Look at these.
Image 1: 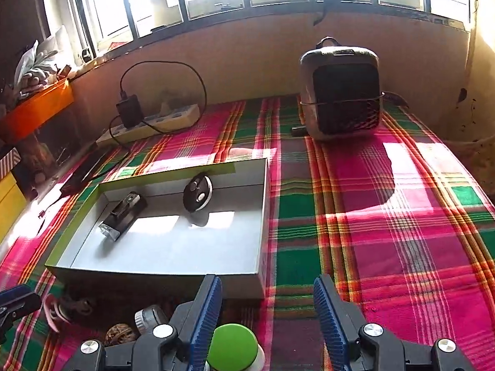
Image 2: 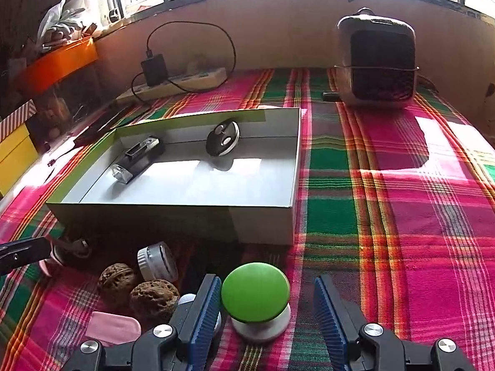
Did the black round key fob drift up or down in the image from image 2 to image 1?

down

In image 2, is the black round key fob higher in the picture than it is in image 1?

yes

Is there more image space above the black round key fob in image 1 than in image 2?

yes

